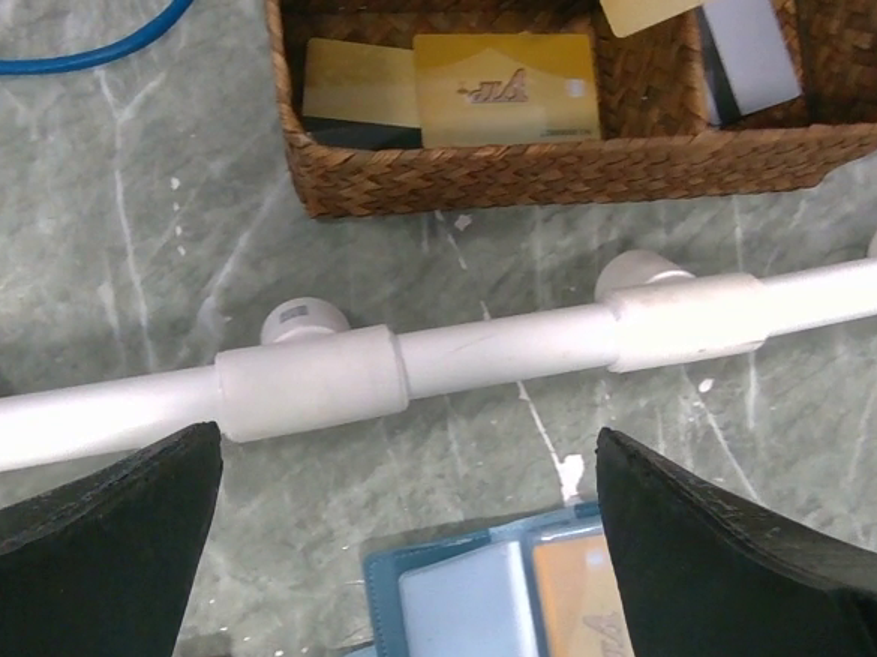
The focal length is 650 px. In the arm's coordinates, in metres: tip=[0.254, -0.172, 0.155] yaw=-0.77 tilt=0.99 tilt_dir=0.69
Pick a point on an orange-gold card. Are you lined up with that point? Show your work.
Orange-gold card: pixel (507, 90)
Where the gripper would land, going straight down: (364, 431)
Error right in the picture: about 0.060 m
Error up in the picture: about 0.157 m
Picture right, in the arm's axes = (cos(yaw), sin(yaw)) = (cos(-0.77), sin(-0.77)) = (0.718, -0.696)
Picture up, in the arm's axes = (-sin(yaw), cos(yaw)) = (0.696, 0.718)
Move = error right * picture right + error up * picture up = 0.060 * (0.718, -0.696) + 0.157 * (0.696, 0.718) = (0.152, 0.071) m
Target = tip + move = (0.254, -0.172) + (0.152, 0.071) = (0.406, -0.101) m
Length of the move = sqrt(0.152^2 + 0.071^2) = 0.168 m
Lined up (within 0.02 m)? 0.168 >= 0.02, so no
